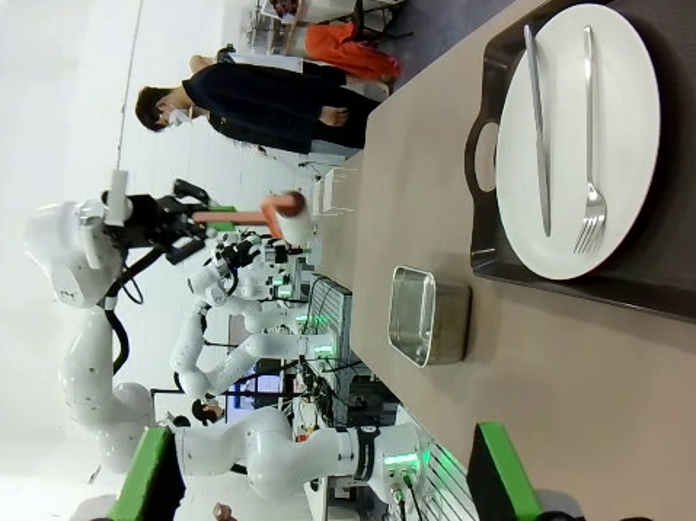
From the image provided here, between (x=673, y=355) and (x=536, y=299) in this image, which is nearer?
(x=673, y=355)

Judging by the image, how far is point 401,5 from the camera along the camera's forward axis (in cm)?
399.6

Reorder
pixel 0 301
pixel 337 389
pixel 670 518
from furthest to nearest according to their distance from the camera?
pixel 0 301 → pixel 337 389 → pixel 670 518

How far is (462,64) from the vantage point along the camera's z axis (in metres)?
0.760

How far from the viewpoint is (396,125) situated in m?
1.074

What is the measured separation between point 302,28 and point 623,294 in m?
4.505

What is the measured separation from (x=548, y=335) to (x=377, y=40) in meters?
4.203

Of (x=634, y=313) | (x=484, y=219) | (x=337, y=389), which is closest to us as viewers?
(x=634, y=313)

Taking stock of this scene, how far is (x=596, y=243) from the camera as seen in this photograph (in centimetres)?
41.2

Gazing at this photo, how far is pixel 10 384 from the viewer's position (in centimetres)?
391.2

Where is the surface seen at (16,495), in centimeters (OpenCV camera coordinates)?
(-263.2, 182.2, 330.4)

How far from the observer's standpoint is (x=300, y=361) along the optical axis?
8.007ft

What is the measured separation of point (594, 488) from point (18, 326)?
4.680m

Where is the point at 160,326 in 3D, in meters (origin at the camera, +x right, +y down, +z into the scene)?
(-1.551, 0.536, 4.166)

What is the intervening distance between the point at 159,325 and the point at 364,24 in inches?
119.36

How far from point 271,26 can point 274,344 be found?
10.477 feet

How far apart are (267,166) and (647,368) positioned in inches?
168.17

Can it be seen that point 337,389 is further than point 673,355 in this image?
Yes

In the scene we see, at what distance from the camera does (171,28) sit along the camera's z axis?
4.144 meters

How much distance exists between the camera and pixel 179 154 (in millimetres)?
4224

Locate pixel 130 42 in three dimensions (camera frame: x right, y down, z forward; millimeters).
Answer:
(-1863, -1918, 4057)

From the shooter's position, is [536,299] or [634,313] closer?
[634,313]

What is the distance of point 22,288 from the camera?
12.847 feet
